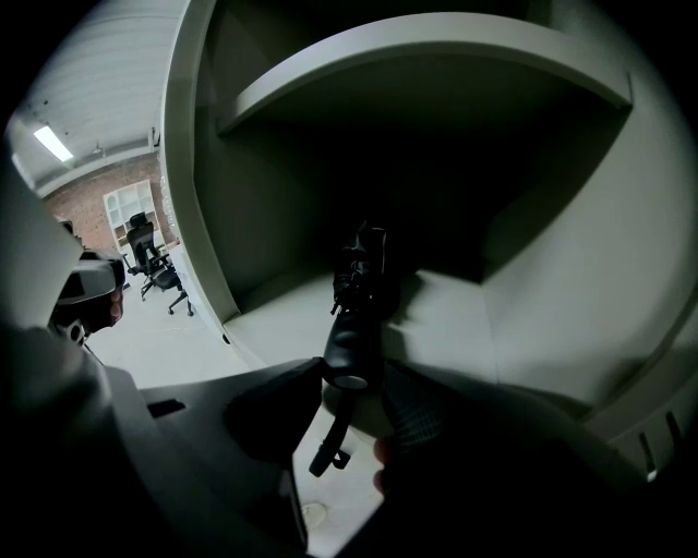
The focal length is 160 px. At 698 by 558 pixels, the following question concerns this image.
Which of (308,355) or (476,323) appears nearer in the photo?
(308,355)

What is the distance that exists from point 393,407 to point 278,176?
0.262 metres

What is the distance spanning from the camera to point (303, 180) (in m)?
0.225

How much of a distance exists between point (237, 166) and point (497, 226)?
0.350 meters

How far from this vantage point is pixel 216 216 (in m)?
0.139

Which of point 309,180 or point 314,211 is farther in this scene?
point 314,211

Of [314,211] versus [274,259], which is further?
[314,211]

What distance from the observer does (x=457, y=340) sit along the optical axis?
0.139 metres

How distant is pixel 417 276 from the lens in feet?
0.814

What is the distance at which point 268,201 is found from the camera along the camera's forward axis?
18.9cm

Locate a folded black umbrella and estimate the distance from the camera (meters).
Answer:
(359, 273), 0.129 meters

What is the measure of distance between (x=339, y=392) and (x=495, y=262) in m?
0.244

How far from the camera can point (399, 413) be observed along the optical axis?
6.9 centimetres

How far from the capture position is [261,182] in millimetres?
170

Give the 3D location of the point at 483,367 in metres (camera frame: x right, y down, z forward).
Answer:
(0.116, 0.079, 0.109)

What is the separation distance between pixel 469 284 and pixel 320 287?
0.745 ft

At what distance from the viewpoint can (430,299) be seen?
0.649 feet

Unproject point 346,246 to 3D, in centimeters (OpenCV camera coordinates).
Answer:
(-0.3, -2.7, 14.4)
